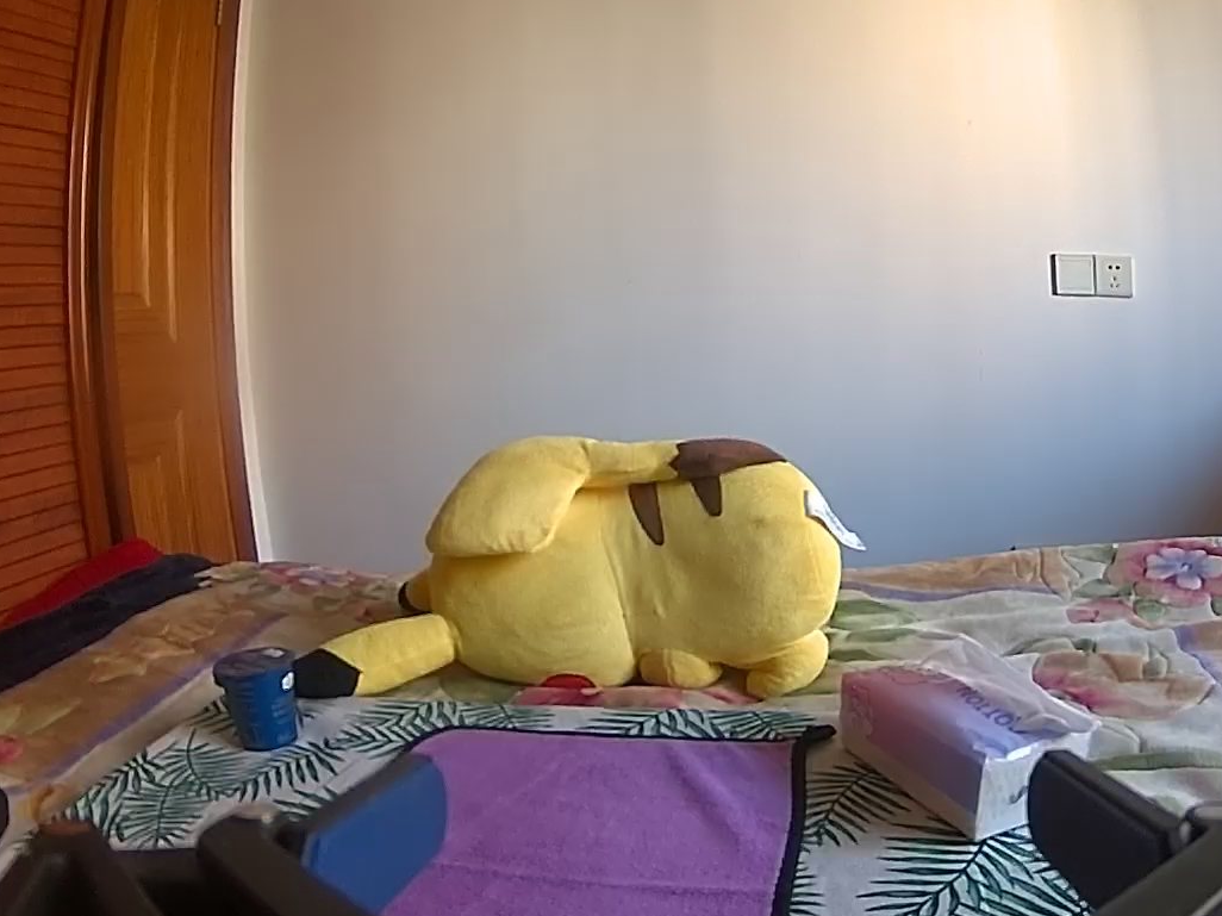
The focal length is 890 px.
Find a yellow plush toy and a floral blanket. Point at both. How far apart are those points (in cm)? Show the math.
Yellow plush toy: pixel (667, 564), depth ~ 75.1 cm
Floral blanket: pixel (1203, 672), depth ~ 70.3 cm
Offset across the image ~ 48.2 cm
Depth offset = 75.1 - 70.3 = 4.8 cm
Distance = sqrt(offset across the image**2 + depth offset**2) = sqrt(48.2**2 + 4.8**2) = 48.4 cm
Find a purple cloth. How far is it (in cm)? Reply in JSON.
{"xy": [602, 871], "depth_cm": 44.0}
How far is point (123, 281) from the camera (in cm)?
140.4
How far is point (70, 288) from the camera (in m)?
0.798
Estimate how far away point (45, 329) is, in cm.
77.7
